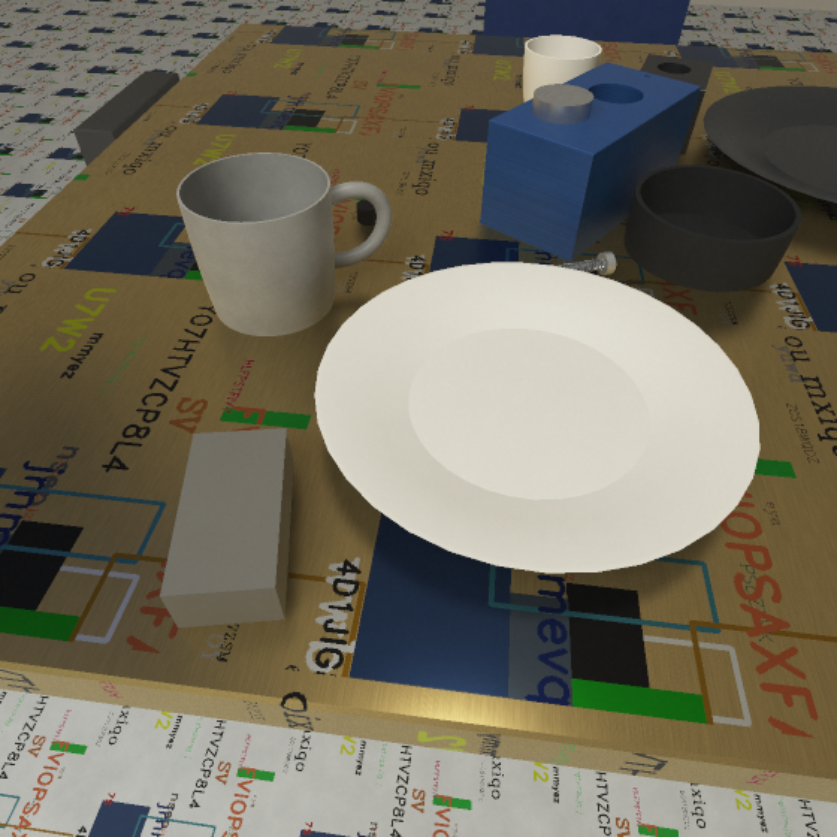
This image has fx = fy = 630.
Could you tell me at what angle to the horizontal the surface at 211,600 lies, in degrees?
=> 89
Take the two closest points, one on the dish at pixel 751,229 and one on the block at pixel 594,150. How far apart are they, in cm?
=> 0.6
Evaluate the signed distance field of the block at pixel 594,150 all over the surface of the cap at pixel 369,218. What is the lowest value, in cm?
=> 7.5
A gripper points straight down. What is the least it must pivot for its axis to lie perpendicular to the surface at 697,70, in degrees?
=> 1
